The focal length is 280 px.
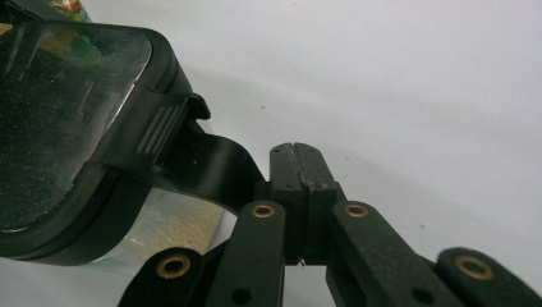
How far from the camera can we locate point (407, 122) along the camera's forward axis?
0.520 ft

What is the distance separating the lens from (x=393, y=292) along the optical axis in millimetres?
47

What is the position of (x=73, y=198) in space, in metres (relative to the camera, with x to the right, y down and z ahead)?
(-0.055, 0.013, 0.078)

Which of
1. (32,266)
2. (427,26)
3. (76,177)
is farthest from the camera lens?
(427,26)

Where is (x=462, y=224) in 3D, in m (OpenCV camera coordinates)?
(0.089, 0.033, 0.129)

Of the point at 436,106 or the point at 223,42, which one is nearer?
the point at 436,106

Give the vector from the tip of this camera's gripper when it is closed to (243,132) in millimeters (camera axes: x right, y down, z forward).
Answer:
(-26, -19, 62)

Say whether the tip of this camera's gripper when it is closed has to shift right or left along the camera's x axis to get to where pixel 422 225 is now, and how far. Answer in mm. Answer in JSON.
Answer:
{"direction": "right", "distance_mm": 63}

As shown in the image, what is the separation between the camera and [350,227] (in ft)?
0.211

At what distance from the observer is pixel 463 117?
15.5cm

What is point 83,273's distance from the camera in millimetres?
147

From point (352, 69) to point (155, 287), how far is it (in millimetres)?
173

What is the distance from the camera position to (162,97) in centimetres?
8.8

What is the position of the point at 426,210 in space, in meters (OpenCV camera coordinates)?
(0.076, 0.028, 0.134)

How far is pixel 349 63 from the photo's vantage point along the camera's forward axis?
187 mm

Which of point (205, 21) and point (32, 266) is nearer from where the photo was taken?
point (32, 266)

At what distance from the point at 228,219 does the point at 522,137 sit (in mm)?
159

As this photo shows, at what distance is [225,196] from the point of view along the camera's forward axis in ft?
0.260

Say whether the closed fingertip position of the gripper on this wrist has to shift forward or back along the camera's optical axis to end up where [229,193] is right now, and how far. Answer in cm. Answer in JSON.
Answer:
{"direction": "back", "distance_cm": 3.2}

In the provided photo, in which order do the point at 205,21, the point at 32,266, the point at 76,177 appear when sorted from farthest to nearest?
1. the point at 205,21
2. the point at 32,266
3. the point at 76,177

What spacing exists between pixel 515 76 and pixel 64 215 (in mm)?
227

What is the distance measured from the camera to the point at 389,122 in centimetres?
16.0

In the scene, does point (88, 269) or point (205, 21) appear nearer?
point (88, 269)

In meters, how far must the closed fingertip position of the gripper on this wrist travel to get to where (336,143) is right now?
0.057

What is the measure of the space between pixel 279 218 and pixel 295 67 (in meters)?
0.148

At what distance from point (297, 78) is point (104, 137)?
5.23 inches
